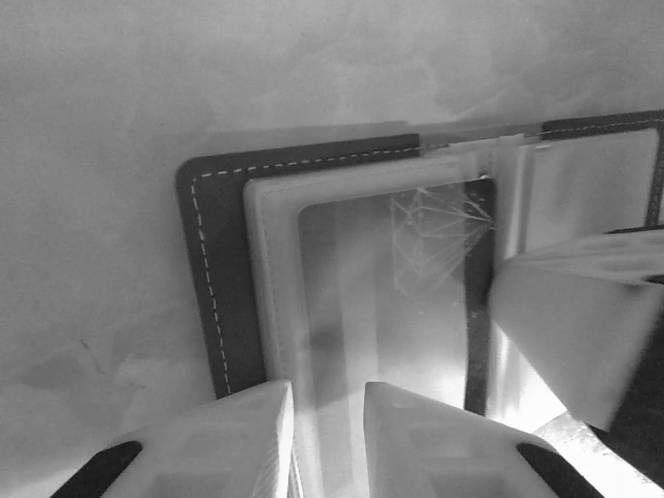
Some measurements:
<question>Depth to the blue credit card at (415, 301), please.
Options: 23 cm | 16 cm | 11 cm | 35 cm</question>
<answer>11 cm</answer>
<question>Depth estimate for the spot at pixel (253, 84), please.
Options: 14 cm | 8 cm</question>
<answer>8 cm</answer>
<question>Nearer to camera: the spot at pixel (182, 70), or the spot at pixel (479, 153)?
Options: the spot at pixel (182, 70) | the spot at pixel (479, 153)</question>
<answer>the spot at pixel (182, 70)</answer>
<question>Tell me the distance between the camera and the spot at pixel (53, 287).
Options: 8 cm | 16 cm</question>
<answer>8 cm</answer>
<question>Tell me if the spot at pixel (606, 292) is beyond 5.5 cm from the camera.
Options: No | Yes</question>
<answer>Yes</answer>
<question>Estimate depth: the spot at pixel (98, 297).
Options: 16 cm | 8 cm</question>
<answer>8 cm</answer>
